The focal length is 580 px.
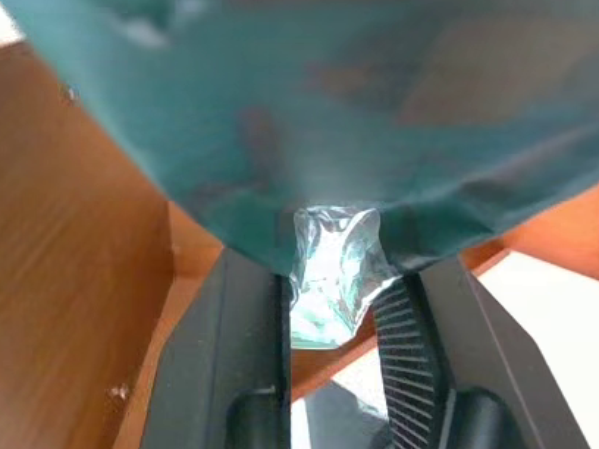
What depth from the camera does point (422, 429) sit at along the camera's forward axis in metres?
0.072

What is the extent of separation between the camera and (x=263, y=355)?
0.219 feet

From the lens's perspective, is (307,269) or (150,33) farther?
(307,269)

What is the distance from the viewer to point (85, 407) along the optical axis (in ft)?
0.732

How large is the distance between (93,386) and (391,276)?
0.637ft

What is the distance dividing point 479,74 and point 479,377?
0.034 metres

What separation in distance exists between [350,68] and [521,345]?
1.56 inches

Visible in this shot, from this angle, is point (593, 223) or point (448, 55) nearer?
point (448, 55)

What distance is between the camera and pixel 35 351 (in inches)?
7.23

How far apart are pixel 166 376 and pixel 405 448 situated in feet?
0.110

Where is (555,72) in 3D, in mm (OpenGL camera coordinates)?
(22, 13, -50)

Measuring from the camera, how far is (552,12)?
0.046 m

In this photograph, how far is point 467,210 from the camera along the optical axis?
65 mm

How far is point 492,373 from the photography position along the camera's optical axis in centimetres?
6.6

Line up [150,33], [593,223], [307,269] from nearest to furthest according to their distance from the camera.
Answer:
[150,33] → [307,269] → [593,223]

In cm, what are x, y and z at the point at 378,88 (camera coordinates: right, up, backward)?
(0.7, 1.3, -5.3)

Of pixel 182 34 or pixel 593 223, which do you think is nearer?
pixel 182 34

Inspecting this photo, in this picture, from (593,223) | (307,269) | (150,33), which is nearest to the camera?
(150,33)

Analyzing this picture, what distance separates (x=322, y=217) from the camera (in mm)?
67

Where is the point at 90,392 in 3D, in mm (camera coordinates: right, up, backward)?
(-82, -66, -228)

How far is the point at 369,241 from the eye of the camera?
6.9 centimetres

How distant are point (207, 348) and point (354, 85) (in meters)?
0.035
